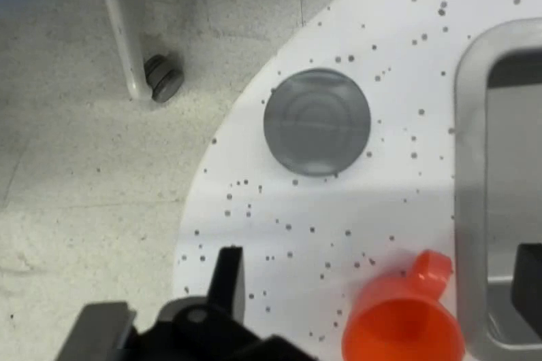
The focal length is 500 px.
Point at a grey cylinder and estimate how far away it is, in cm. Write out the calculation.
Position in the image: (317, 122)
Edge pixels: (263, 122), (370, 122)
Size in pixels = 370 - 263 = 107 px
Physical size ≈ 5.4 cm
Depth = focal length * physical size / size in pixels = 500 * 5.4 / 107 = 25.2 cm
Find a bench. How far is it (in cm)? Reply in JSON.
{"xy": [352, 200], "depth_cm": 26.6}
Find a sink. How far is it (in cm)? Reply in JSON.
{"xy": [471, 200], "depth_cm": 25.4}
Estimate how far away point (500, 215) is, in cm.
32.0
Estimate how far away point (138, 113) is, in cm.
83.2
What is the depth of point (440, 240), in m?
0.265
